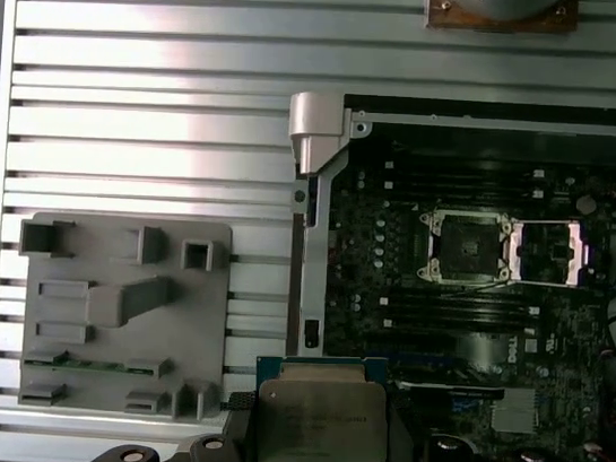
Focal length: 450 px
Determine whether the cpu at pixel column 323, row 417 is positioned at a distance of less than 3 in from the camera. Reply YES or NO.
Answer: NO
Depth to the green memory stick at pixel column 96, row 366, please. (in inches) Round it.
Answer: about 18 in
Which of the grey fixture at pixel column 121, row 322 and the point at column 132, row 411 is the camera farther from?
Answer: the point at column 132, row 411
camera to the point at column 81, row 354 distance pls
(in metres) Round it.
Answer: about 0.47 m
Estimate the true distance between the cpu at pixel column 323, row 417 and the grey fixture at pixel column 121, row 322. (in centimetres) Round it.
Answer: about 24 cm
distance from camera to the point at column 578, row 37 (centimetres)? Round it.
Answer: about 49 cm
